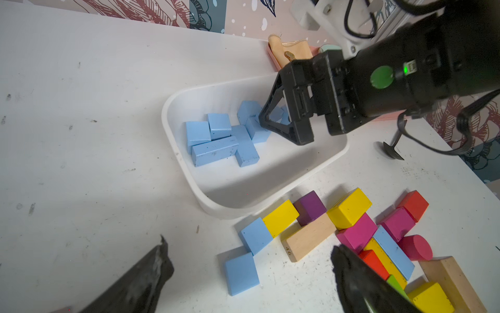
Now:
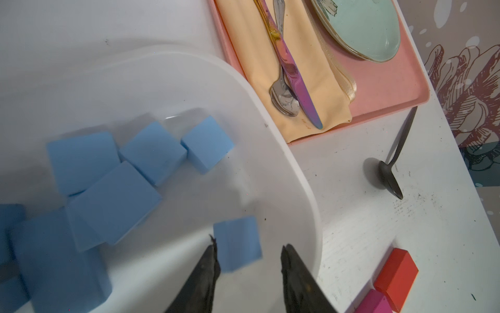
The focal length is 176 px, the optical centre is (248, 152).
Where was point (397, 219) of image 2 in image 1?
[406, 178]
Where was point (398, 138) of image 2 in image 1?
[396, 135]
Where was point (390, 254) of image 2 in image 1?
[405, 194]
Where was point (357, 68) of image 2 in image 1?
hidden
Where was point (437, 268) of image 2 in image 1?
[451, 217]
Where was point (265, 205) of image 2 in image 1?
[317, 148]
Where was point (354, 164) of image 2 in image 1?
[367, 142]
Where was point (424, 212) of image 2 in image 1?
[430, 180]
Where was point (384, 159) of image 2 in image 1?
[388, 143]
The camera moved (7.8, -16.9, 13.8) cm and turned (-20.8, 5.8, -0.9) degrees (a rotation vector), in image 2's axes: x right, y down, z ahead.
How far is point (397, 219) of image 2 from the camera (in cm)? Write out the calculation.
In image 1: (406, 178)
Lens distortion: small
Without the rotation = (406, 178) rotated by (20.8, -5.8, 0.9) degrees = (378, 116)
Disparity in y = 116 - 219 = -103 px
Pixels from centre = 116 - 152 = -36 px
Depth = (focal length · move down - pixels from centre · move ahead) / disparity = (176 · (-16.9) - (-36) · 13.8) / (-103) = (-2974.4 - (-496.8)) / (-103) = -2477.6 / (-103) = 24.1 cm
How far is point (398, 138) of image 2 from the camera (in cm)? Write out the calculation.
In image 1: (396, 135)
Lens distortion: small
Without the rotation = (396, 135) rotated by (20.8, -5.8, 0.9) degrees = (381, 72)
Disparity in y = 72 - 138 = -66 px
Pixels from centre = 72 - 152 = -80 px
Depth = (focal length · move down - pixels from centre · move ahead) / disparity = (176 · (-16.9) - (-80) · 13.8) / (-66) = (-2974.4 - (-1104)) / (-66) = -1870.4 / (-66) = 28.3 cm
